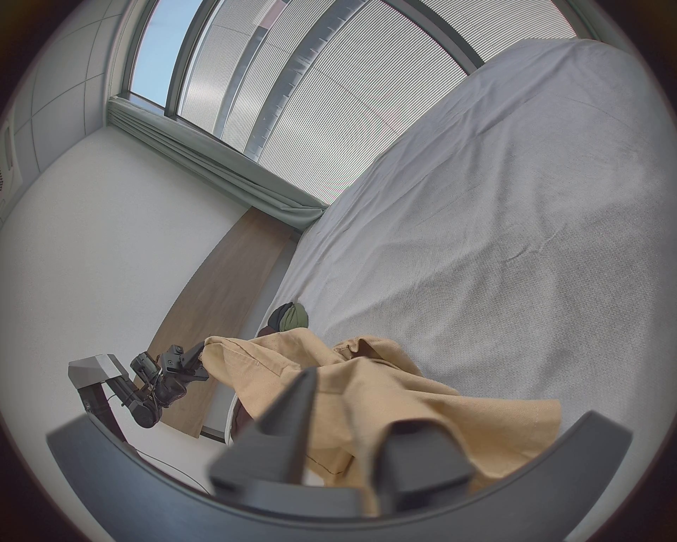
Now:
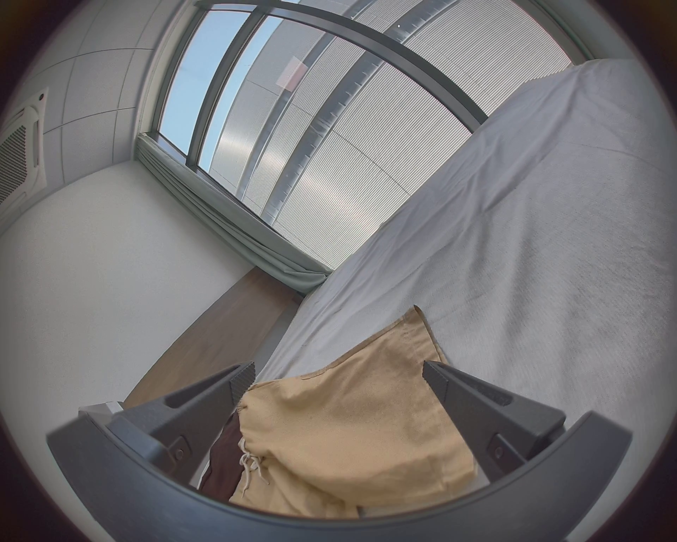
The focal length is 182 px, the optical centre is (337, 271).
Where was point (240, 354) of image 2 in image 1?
[248, 291]
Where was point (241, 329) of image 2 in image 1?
[245, 268]
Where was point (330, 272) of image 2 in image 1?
[327, 206]
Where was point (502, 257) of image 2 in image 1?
[490, 162]
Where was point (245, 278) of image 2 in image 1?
[242, 219]
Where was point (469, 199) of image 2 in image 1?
[465, 127]
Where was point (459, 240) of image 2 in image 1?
[457, 156]
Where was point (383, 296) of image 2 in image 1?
[393, 204]
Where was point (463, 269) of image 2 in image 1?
[462, 173]
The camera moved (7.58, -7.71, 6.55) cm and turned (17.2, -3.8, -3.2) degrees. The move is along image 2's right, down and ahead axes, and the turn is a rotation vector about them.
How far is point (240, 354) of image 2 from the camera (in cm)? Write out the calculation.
In image 1: (248, 291)
Lens distortion: too large to triangulate
Depth ~ 92.6 cm
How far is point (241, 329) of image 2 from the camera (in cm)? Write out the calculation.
In image 1: (245, 268)
Lens distortion: too large to triangulate
Depth ~ 102.0 cm
